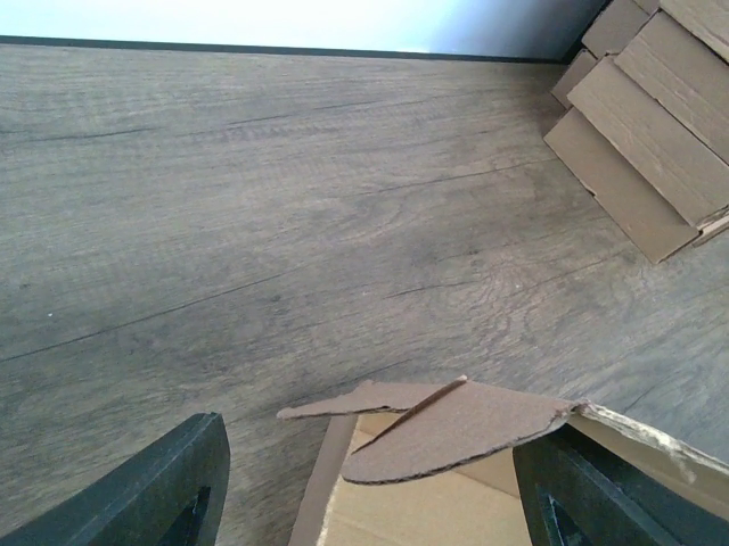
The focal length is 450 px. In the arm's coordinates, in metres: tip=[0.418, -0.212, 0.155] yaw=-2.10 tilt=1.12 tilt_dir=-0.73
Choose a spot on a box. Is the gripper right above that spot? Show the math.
Box: at (439, 463)
Spot straight below the gripper: (256, 528)
Gap right in the image ≈ 0.005 m
Gap up in the image ≈ -0.009 m (measured in the arm's xy plane; from this camera angle, the point appears above the landing spot)
Image right, in the arm's axes = (cos(yaw), sin(yaw)) = (cos(-2.10), sin(-2.10)) = (-0.505, -0.863)
Image up, in the arm's axes = (-sin(yaw), cos(yaw)) = (0.863, -0.505)
Move = gap right × image right + gap up × image up = 0.005 × (-0.505, -0.863) + (-0.009) × (0.863, -0.505) = (-0.010, 0.000) m
New position = tip + move = (0.418, -0.212) + (-0.010, 0.000) = (0.408, -0.212) m
Distance to move = √((-0.010)² + 0.000²) = 0.010 m
Lined up (within 0.02 m)? 0.010 < 0.02, so yes
